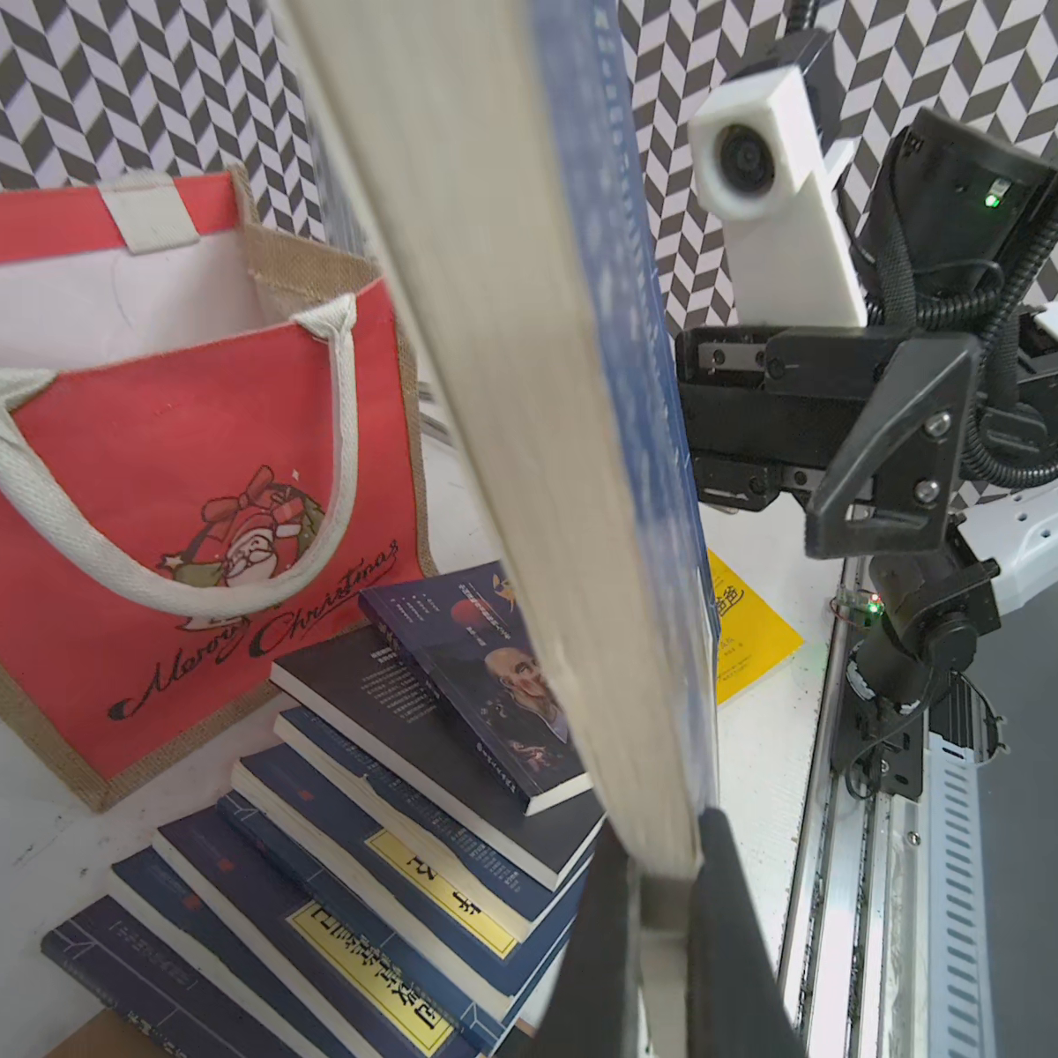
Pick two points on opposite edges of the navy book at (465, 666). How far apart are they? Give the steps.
Actual size ≈ 16.9 cm
Edge pixels: (427, 578), (529, 814)
Size in the image = √((529 - 427)² + (814 - 578)²) = 257 px
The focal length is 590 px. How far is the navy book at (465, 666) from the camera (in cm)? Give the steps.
Depth = focal length · actual size / size in the image = 590 · 16.9 / 257 = 38.8 cm
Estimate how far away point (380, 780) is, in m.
0.34
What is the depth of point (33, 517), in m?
0.23
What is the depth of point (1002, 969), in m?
0.37
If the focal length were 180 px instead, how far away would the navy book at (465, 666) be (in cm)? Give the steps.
Depth = focal length · actual size / size in the image = 180 · 16.9 / 257 = 11.8 cm
